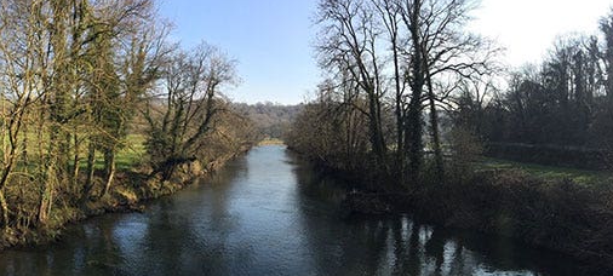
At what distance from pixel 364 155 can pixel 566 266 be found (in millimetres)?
19272

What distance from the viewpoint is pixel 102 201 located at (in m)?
21.1

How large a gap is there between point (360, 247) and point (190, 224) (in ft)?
25.8

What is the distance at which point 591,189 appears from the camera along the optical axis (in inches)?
644

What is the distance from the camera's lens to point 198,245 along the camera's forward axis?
52.2 feet

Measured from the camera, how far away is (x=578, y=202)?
16034mm

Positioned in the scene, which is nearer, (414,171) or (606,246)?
(606,246)

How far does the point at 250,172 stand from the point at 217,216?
2230 centimetres

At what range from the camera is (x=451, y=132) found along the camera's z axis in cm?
2189

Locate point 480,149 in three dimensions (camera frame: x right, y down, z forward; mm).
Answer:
(8284, 567, 20835)

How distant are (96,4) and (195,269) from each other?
42.6ft

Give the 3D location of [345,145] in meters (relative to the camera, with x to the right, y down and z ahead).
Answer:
(3.45, 0.72, 37.94)

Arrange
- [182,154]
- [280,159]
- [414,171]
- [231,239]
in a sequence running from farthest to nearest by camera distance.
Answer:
1. [280,159]
2. [182,154]
3. [414,171]
4. [231,239]

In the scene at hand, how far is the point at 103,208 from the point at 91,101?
20.7 ft

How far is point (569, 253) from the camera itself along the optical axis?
15751 millimetres

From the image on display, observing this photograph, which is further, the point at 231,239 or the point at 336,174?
the point at 336,174

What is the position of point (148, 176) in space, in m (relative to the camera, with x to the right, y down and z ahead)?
(-10.49, 2.54, 27.55)

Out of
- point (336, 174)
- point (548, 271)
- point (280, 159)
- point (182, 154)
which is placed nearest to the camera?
point (548, 271)

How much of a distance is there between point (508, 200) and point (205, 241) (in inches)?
512

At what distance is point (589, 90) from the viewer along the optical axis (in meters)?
41.2

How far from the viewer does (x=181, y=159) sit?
30.2 meters

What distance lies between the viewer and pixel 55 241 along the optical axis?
50.0 ft

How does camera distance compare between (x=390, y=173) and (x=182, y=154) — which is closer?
(x=390, y=173)
